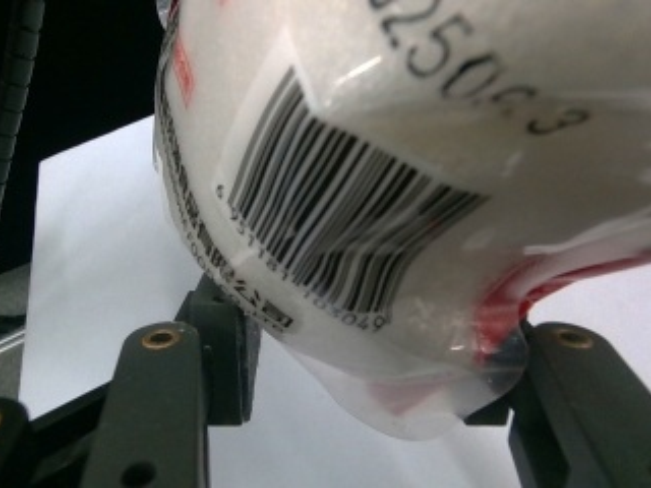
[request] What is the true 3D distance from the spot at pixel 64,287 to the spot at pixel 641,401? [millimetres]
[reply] The distance is about 263 mm.
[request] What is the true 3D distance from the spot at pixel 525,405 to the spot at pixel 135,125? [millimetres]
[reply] The distance is about 364 mm.
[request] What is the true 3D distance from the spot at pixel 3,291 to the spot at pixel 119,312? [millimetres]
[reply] The distance is about 1337 mm.
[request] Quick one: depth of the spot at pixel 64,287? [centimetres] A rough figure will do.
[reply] About 24 cm from the camera.
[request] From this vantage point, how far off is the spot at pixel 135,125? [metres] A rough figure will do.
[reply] It's 0.36 m away.
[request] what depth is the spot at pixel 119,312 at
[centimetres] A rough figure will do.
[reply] It's about 22 cm away.
